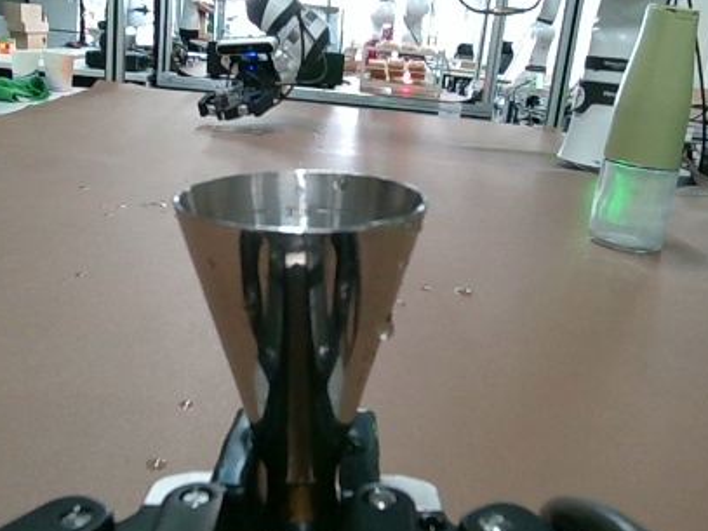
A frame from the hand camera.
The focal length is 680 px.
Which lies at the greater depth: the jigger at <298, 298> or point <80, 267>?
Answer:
Point <80, 267>.
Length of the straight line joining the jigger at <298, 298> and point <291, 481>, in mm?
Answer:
41 mm.
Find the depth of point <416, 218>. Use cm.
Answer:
11.4 cm.
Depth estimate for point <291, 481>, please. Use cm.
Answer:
13.0 cm.
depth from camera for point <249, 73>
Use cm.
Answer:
113.7 cm.
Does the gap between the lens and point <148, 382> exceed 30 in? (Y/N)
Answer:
N.
